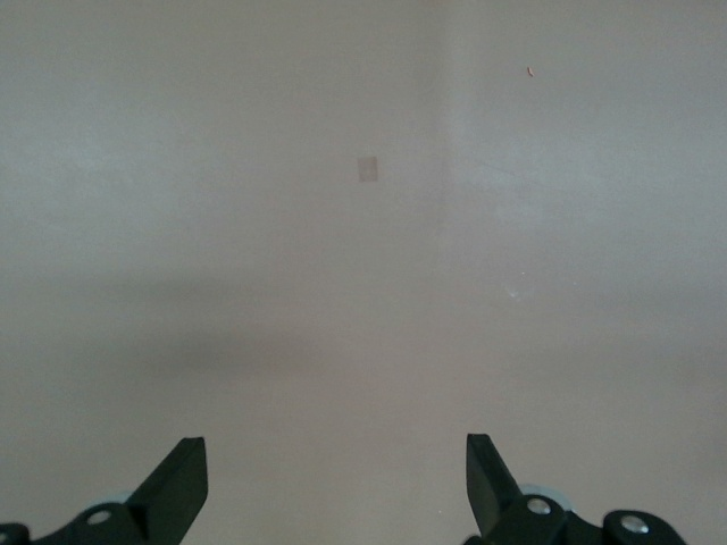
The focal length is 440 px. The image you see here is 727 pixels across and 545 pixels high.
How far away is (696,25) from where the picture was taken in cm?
53.2

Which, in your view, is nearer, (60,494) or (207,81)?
(207,81)

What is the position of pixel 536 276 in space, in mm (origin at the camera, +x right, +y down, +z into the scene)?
(220, -1, 569)

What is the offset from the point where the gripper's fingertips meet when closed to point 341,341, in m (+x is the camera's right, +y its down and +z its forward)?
(-0.023, 0.021, 0.412)

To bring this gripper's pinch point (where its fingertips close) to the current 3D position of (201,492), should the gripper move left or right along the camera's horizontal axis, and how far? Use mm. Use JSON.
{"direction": "left", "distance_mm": 45}

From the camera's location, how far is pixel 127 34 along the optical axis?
0.519 meters

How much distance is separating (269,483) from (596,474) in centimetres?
45.4

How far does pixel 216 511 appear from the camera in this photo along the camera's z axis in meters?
0.605

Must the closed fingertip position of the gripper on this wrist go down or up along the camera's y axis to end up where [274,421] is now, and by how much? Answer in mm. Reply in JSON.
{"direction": "down", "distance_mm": 132}

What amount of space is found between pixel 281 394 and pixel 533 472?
0.364m

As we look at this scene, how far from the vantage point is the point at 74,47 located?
1.706 feet

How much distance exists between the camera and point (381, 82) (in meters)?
0.532

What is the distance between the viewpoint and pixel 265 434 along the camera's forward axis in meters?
0.592

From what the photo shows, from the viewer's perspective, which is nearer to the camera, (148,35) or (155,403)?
(148,35)

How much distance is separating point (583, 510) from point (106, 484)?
2.174 ft

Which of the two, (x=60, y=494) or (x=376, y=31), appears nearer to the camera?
(x=376, y=31)

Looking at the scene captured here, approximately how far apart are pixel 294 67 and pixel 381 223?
214 millimetres

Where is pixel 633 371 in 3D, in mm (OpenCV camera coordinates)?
(359, 127, 589)

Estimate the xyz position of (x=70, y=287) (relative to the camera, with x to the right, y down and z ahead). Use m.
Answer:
(-0.379, 0.013, 0.558)

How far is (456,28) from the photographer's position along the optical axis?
20.71 inches

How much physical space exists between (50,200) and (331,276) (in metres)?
0.362

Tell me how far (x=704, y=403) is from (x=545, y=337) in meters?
0.245

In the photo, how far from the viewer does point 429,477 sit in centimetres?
60.5

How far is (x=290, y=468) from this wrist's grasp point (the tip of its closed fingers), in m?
0.487

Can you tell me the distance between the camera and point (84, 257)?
55.4cm
